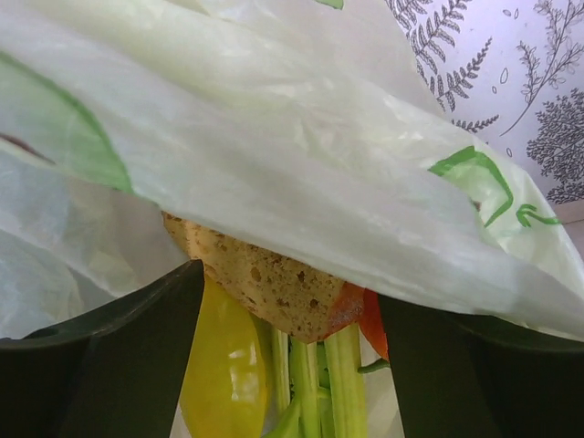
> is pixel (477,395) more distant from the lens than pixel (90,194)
no
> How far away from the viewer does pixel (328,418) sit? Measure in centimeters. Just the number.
20.4
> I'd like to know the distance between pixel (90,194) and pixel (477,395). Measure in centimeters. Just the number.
21.0
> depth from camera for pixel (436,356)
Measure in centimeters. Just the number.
8.8
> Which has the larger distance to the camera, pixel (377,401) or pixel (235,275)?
pixel (377,401)
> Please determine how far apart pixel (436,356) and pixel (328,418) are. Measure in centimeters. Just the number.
14.2
